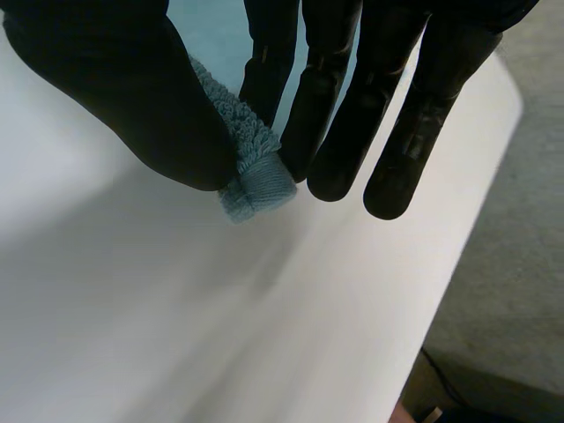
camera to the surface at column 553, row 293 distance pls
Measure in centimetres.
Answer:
Roughly 80.1 centimetres.
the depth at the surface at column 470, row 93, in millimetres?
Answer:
Roughly 516 millimetres from the viewpoint.
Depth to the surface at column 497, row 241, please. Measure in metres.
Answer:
It's 0.815 metres away.
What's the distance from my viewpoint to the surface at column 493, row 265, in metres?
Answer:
It's 0.861 metres away.
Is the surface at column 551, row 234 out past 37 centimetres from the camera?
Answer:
yes
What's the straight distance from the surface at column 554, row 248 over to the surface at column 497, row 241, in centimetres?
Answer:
That's roughly 10.8 centimetres.
